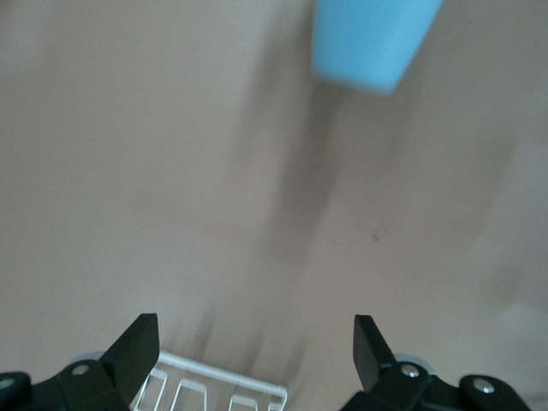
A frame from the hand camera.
**Question:** The gripper should point straight at the cup at pixel (x=372, y=38). How far must it move in each in-plane direction? Measure in inches.
**Answer:** 3.5 inches right / 7.6 inches up

**Question:** I want to know how far the cup at pixel (x=372, y=38) is from the camera. Measure in inches.
**Answer:** about 10.8 inches

